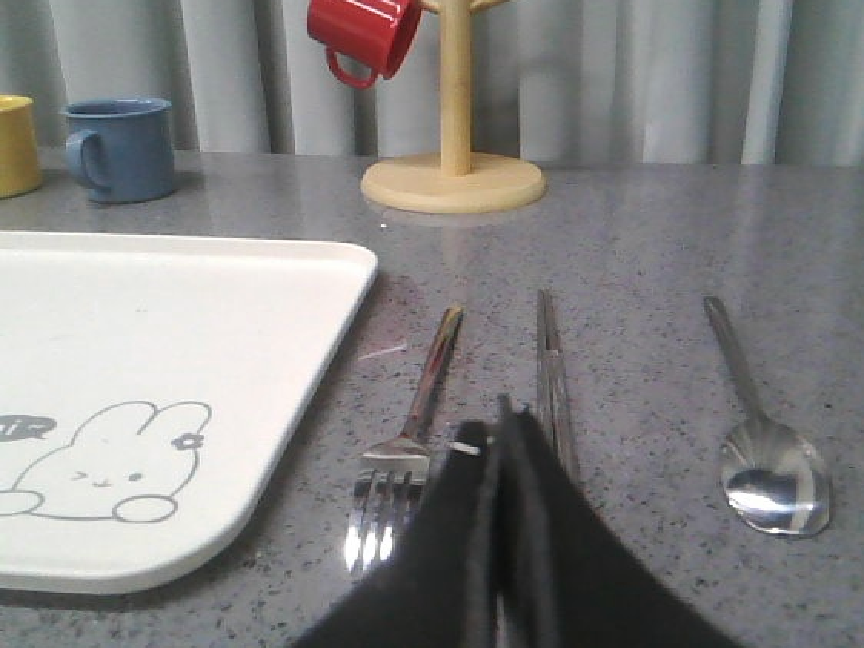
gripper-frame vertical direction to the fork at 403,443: down
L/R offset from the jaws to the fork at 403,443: 35 millimeters left
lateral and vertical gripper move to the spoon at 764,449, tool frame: 97 millimeters right / 87 millimeters down
